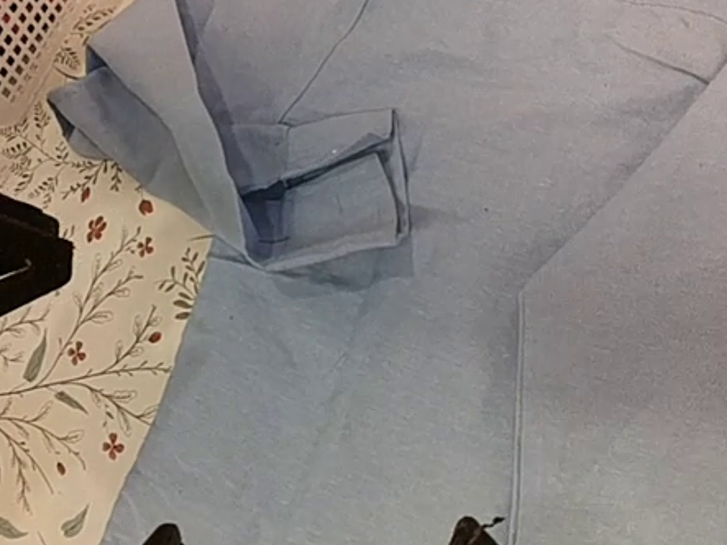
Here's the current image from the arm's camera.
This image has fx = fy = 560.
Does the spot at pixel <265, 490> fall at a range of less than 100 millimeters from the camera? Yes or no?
No.

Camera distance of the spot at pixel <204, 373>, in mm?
266 millimeters.

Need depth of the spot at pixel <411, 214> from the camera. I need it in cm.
26.5 centimeters.

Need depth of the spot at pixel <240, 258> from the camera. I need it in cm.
28.3 centimeters.

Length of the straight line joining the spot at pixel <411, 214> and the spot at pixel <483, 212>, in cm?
3.4 centimeters.

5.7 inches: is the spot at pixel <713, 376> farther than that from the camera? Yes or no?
Yes.

